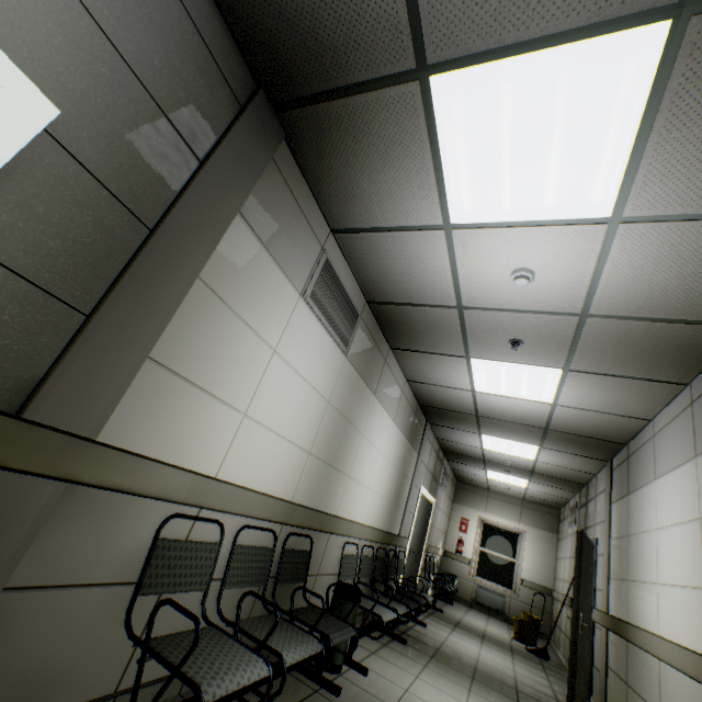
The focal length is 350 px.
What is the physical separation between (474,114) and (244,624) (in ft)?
10.6

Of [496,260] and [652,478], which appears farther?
[652,478]

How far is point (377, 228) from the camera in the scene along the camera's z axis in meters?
2.82

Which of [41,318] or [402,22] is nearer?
[41,318]

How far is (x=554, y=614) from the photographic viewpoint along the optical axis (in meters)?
8.95

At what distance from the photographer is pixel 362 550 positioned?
176 inches

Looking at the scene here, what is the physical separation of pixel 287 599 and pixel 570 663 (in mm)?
3856

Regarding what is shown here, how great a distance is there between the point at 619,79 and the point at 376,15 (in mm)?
1125

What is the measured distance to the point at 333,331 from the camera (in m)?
3.24

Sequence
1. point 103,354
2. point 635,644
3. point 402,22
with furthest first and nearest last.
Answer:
point 635,644
point 402,22
point 103,354

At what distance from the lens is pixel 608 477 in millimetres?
5535

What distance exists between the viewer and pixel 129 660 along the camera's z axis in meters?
1.82

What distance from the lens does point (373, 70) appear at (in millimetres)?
1830

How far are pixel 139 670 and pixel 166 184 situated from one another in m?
2.14

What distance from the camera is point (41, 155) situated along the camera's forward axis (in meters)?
1.27

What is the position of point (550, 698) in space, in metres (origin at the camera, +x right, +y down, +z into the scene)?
(2.59, 4.51, 4.56)

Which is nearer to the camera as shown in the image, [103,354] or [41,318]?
[41,318]

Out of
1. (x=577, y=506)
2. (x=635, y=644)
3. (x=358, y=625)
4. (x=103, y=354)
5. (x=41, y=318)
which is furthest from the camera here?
(x=577, y=506)

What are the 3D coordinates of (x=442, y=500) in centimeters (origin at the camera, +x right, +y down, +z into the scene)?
(254, 415, 973)

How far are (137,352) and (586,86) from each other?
2.40m

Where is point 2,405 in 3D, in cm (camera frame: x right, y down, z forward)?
(-124, 19, 125)

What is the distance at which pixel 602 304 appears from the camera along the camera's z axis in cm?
274

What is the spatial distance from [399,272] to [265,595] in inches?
115
